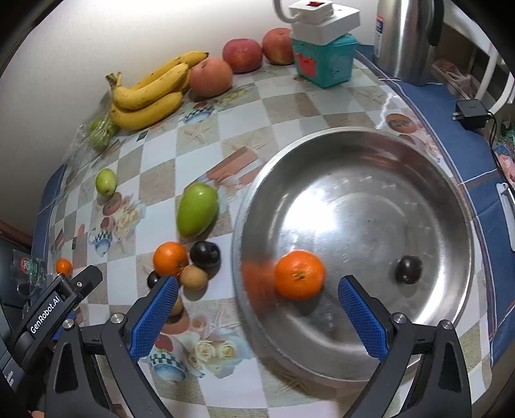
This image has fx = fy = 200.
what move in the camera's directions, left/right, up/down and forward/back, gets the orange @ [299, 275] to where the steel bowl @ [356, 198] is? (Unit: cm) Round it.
right 7, up 6, forward 4
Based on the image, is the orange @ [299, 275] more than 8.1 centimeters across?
no
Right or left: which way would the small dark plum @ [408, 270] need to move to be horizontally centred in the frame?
left
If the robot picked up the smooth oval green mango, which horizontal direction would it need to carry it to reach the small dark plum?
right
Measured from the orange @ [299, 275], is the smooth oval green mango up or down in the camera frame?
up
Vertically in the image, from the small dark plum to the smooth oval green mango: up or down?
up
